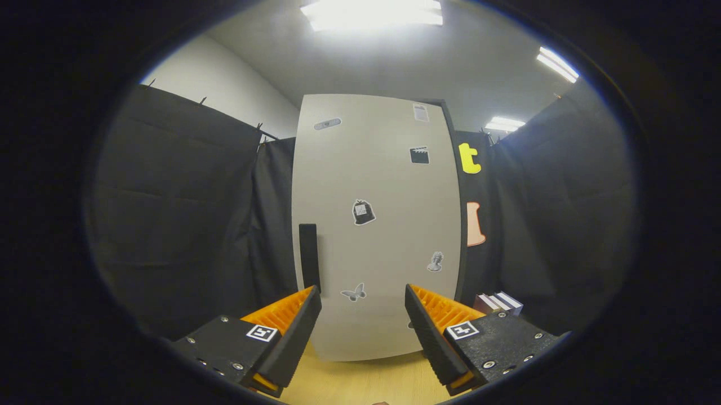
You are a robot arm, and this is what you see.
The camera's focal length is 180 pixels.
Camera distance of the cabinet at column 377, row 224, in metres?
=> about 0.318 m
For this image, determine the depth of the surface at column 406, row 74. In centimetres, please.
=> about 164.2 cm
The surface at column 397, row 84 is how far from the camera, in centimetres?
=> about 188.6 cm
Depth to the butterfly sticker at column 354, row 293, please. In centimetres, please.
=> about 29.9 cm
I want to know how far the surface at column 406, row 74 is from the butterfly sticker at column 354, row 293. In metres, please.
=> about 2.557 m
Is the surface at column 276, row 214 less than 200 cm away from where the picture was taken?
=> yep
